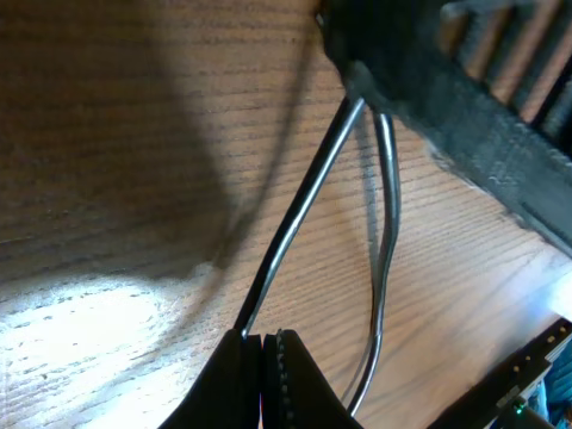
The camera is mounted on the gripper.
1. The spot at pixel (212,19) is how far from the camera? Round it.
0.07 m
2. What's the depth to the spot at pixel (44,393)? Round it.
0.09 m
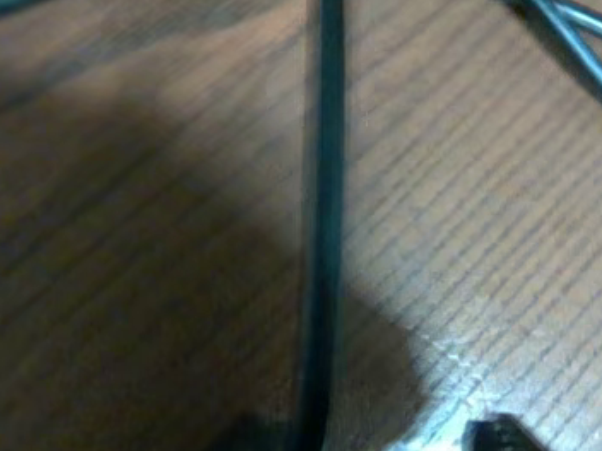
3. The spot at pixel (253,364) is how far from the camera? Round it.
0.10 m
4. What's the depth to the spot at pixel (455,168)? Round it.
0.11 m
